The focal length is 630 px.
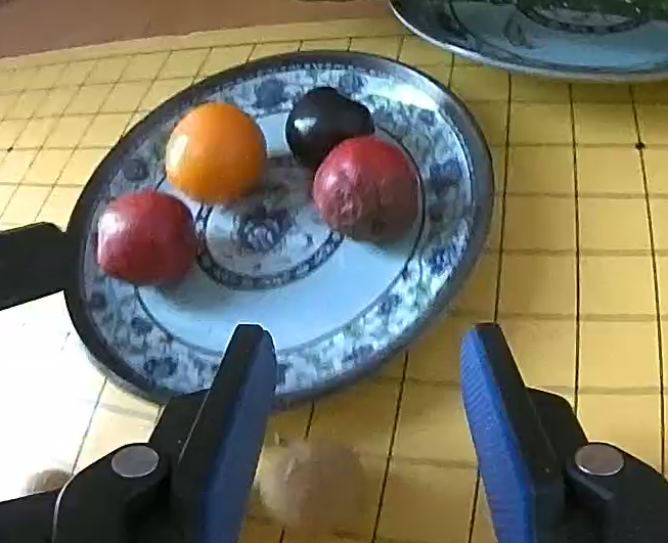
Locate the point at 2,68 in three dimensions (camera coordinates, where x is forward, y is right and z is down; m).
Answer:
(0.343, -0.211, -0.120)

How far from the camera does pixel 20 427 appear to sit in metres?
0.193

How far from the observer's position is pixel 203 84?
9.74 inches

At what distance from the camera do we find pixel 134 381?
177mm

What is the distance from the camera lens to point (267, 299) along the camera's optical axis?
7.68 inches

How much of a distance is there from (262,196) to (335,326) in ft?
0.199

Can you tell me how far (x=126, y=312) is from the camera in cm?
20.3

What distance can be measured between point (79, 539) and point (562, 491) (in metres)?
0.060

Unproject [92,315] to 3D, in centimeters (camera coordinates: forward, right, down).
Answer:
(19.8, -8.0, 1.6)

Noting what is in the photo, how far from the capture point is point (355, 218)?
0.182 meters

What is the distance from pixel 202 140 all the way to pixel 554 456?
0.158 m

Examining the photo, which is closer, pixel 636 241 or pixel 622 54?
pixel 636 241

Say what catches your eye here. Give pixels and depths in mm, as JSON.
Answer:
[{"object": "blue-patterned plate", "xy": [458, 159], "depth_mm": 199}, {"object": "dark plum", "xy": [327, 125], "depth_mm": 202}]

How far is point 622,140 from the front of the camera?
0.201 m

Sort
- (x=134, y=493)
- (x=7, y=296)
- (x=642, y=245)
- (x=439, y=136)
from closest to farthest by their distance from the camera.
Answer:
(x=134, y=493), (x=7, y=296), (x=642, y=245), (x=439, y=136)

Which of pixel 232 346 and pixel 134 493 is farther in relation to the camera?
pixel 232 346

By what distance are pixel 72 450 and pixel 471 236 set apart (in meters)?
0.140

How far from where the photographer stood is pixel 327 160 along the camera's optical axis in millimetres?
186
